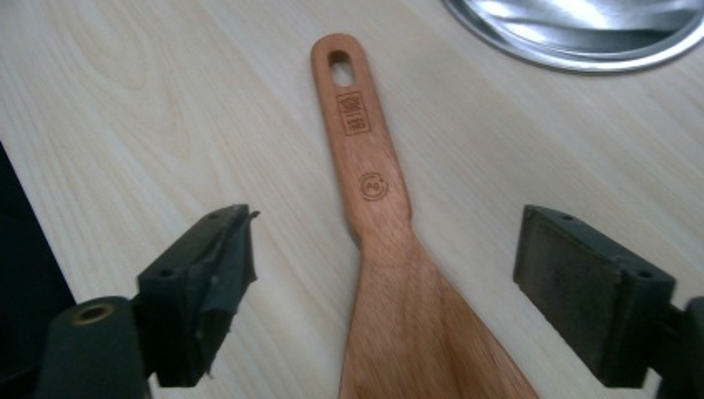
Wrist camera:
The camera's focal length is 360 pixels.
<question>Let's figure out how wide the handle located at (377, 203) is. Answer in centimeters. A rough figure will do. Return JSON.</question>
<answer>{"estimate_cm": 2}</answer>
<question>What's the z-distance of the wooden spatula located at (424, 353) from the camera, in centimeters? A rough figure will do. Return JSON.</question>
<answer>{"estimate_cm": 12}</answer>
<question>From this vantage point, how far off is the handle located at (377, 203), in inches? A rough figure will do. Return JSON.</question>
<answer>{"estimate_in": 5}</answer>
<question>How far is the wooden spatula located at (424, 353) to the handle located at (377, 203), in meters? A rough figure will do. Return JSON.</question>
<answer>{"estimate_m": 0.05}</answer>
